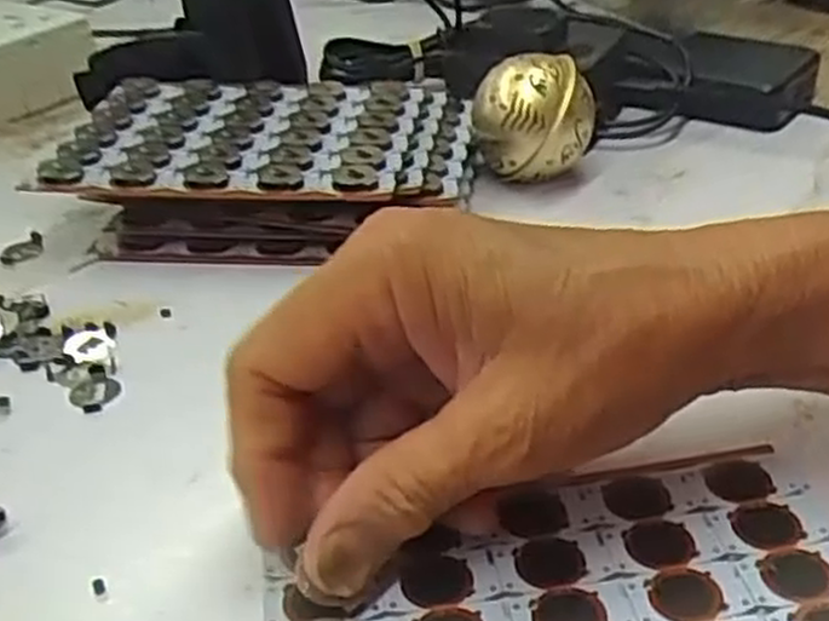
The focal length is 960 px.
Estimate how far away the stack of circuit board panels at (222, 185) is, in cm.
43.0
